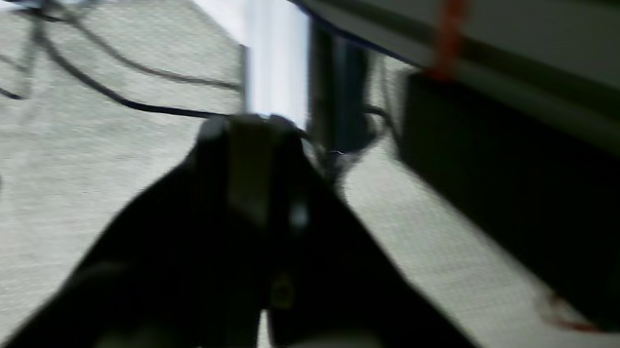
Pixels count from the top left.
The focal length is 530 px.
Query: Is the spot at pixel <10, 216> more distant from the camera than 380 mm? Write 1 for yes and 0 for no.
Result: 1
Query: Is the spot at pixel <49, 133> more distant from the camera than 1100 mm? Write 1 for yes and 0 for no.
Result: 0
Query: Is the spot at pixel <487, 281> more distant from the camera than 500 mm? Write 1 for yes and 0 for no.
Result: 1
Query: Is the spot at pixel <525, 94> more distant from the camera than 370 mm? Write 1 for yes and 0 for no.
Result: 0
Query: Is the spot at pixel <584, 37> more distant from the camera than 400 mm? Write 1 for yes and 0 for no.
Result: 0
Query: Is the spot at pixel <223, 100> more distant from the camera than 300 mm? Write 1 for yes and 0 for no.
Result: 1
Query: How far is the spot at pixel <88, 172> from where the picture was taken? I need it in millimeters.
Result: 620 mm
Query: The spot at pixel <525, 94> to the spot at pixel <10, 216>, how far? I need it in millimeters.
Result: 607 mm
